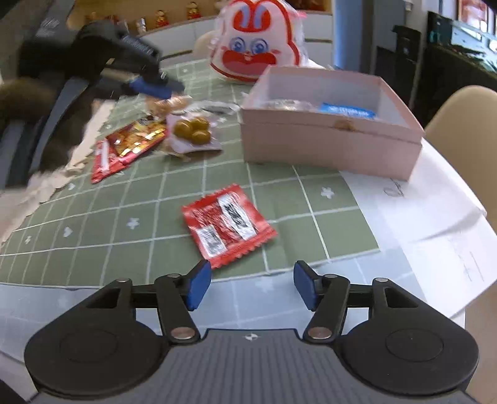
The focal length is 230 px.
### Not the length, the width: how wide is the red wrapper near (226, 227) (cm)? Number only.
6

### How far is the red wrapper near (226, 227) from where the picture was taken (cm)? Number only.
19

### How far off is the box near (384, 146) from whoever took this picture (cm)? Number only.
21

